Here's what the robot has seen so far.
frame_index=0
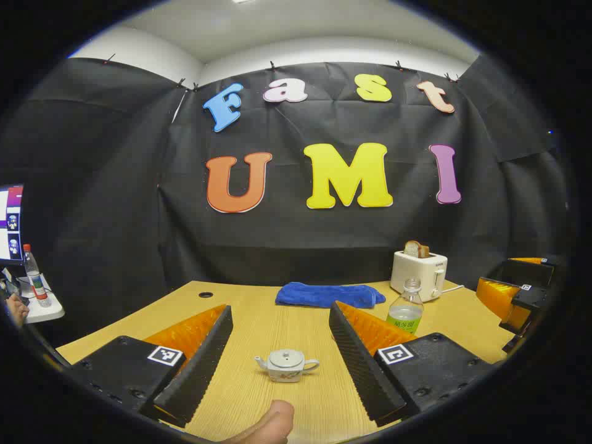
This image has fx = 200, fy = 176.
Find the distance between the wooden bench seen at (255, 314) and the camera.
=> approximately 0.491 m
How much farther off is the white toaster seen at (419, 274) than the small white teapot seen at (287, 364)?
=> approximately 0.284 m
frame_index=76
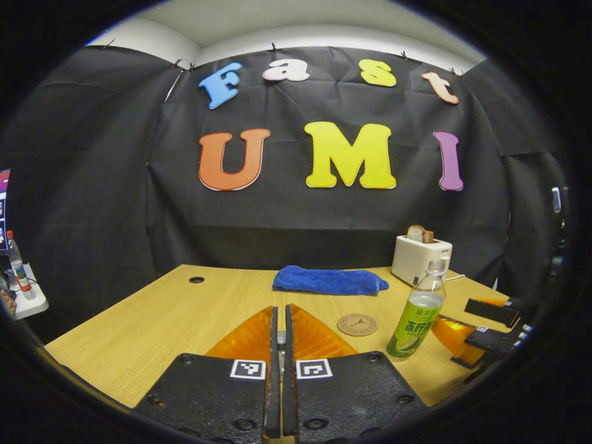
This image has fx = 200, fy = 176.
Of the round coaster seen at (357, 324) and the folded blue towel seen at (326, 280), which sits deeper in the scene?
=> the folded blue towel
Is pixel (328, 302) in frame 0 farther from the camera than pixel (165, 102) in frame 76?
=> no
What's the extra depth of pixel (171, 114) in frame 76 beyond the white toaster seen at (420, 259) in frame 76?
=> approximately 0.217 m
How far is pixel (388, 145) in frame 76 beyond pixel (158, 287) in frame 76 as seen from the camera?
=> approximately 0.205 m
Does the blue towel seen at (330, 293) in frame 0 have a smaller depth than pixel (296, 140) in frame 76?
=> yes
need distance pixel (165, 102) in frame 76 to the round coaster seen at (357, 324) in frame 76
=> approximately 1.337 m
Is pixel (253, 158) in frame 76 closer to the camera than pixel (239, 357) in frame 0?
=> no
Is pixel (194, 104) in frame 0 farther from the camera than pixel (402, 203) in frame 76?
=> yes
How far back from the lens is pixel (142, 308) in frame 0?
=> approximately 0.602 m
